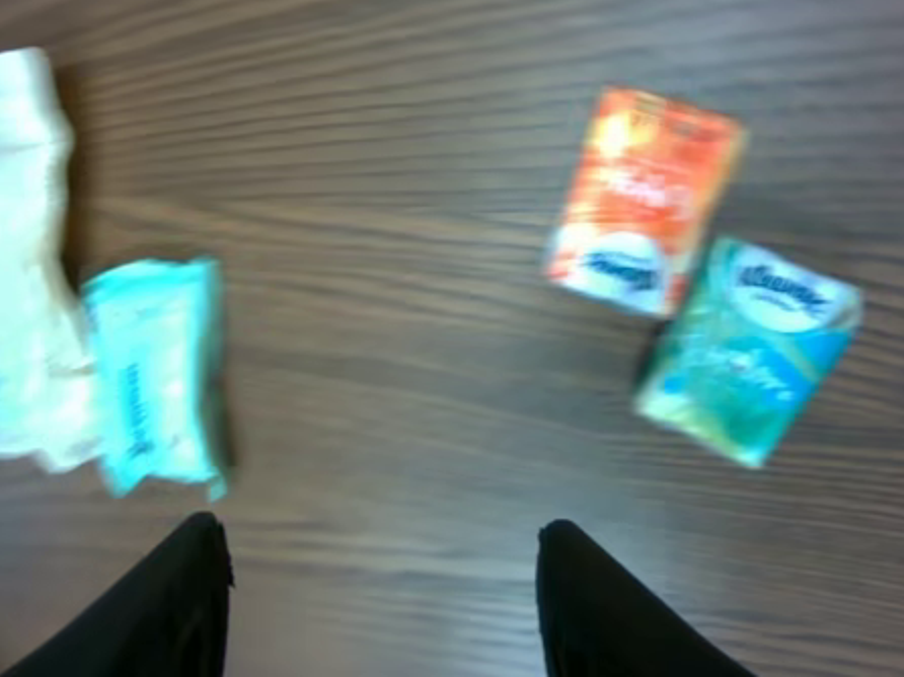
breadth of the small orange carton @ (659,157): 1.9 inches
sensor-to-small orange carton @ (659,157) distance: 9.3 inches
length (the small orange carton @ (659,157)): 2.9 inches
